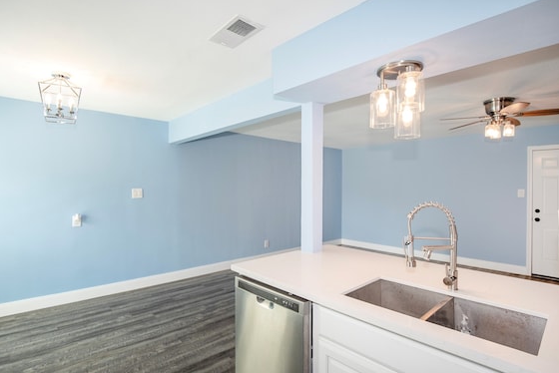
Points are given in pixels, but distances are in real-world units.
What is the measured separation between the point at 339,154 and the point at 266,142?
232 centimetres

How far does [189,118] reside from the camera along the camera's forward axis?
148 inches

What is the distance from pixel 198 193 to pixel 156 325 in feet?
6.85

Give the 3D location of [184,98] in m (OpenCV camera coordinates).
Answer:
(-1.07, -0.98, 3.08)

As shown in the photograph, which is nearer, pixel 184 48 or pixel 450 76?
pixel 184 48

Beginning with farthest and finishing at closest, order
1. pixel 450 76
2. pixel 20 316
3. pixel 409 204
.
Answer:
pixel 409 204 → pixel 20 316 → pixel 450 76

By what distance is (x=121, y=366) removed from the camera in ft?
7.14

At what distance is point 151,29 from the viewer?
5.71 feet

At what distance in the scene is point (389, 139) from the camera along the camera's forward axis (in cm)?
532

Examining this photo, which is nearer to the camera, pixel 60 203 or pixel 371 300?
pixel 371 300

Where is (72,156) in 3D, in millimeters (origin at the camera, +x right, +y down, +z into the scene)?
(-2568, -378, 3371)

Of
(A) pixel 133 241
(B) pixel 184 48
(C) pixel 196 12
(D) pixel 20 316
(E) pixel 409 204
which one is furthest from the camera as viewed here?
(E) pixel 409 204

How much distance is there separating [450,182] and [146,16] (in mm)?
5373

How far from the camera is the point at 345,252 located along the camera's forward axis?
7.39 feet

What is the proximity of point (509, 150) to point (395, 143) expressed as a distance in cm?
181

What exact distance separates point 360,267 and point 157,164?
333 cm

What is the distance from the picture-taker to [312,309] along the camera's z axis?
1404mm

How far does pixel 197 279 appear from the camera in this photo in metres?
4.21

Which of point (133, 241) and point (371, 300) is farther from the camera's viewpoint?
point (133, 241)

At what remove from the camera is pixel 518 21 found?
1.14 meters

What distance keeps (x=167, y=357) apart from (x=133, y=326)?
2.44 feet

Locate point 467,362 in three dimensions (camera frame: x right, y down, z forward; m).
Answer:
(0.61, 0.57, 0.93)

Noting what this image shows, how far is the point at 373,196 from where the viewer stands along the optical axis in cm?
633
